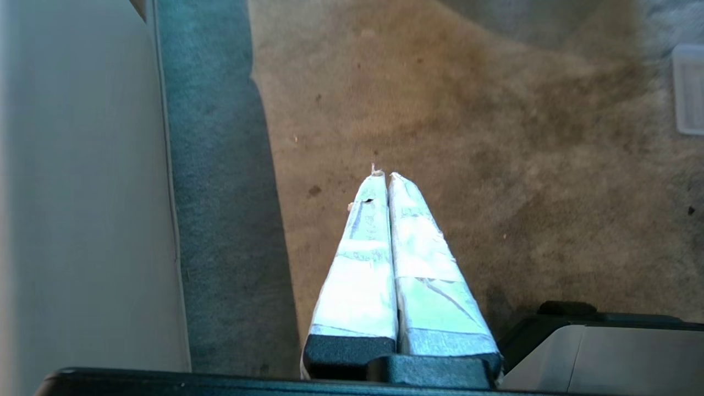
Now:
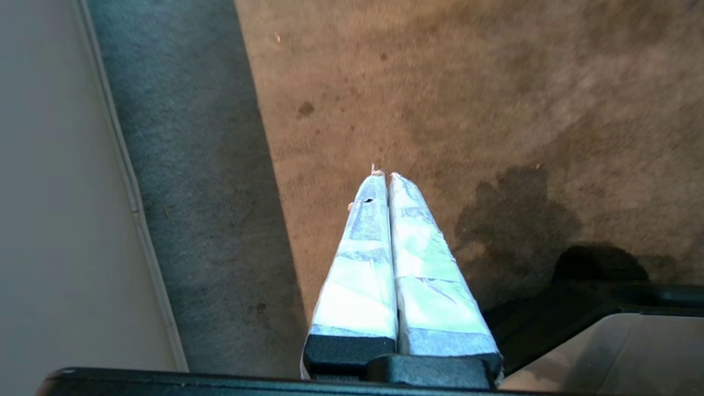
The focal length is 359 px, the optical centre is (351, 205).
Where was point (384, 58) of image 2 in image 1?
[376, 153]
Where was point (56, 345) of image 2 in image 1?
[118, 336]
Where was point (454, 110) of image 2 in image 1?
[432, 192]
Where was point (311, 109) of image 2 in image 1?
[318, 190]
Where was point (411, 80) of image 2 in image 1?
[397, 169]
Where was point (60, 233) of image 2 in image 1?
[132, 253]
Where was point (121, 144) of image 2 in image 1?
[172, 205]
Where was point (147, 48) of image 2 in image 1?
[194, 144]
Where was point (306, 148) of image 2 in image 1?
[313, 221]
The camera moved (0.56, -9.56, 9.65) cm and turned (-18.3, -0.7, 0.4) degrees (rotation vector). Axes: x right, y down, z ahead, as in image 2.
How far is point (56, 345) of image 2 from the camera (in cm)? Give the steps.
Match in image 1: (118, 336)
Lens distortion: small
Corrected for the turn = (118, 336) rotated by (18.3, 0.7, -0.4) degrees = (138, 217)
Disparity in y = 217 - 345 = -128 px
Pixels from centre = 217 - 205 = 12 px
Depth = (focal length * move down - pixels from centre * move ahead) / disparity = (359 * (-9.56) - 12 * 9.65) / (-128) = (-3432.04 - 115.8) / (-128) = -3547.84 / (-128) = 27.7 cm
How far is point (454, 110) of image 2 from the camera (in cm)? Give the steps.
Match in image 1: (432, 192)
Lens distortion: small
Corrected for the turn = (432, 192) rotated by (18.3, 0.7, -0.4) degrees = (442, 71)
Disparity in y = 71 - 110 = -39 px
Pixels from centre = 71 - 205 = -134 px
Depth = (focal length * move down - pixels from centre * move ahead) / disparity = (359 * (-9.56) - (-134) * 9.65) / (-39) = (-3432.04 - (-1293.1)) / (-39) = -2138.94 / (-39) = 54.8 cm
